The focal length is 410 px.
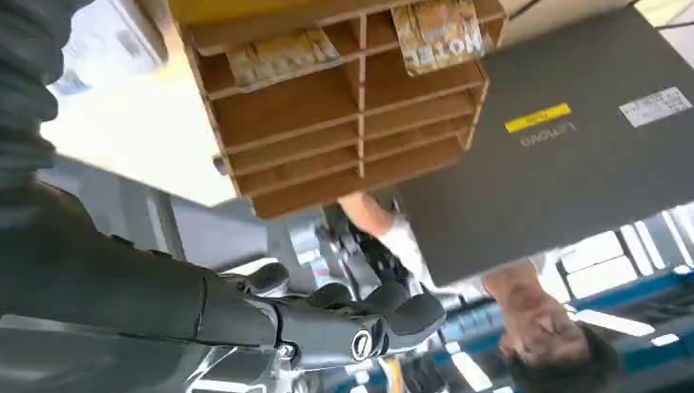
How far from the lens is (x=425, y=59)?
26.8 cm

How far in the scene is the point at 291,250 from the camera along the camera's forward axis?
3.549m

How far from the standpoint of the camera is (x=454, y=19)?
0.884ft

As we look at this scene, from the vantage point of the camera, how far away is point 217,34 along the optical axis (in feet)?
0.741

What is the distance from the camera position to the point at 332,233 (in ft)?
6.832

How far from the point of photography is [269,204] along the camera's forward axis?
1.177ft

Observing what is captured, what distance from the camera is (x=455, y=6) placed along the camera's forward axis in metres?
0.269

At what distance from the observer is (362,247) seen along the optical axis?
211.0 centimetres

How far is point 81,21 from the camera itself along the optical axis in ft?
0.741
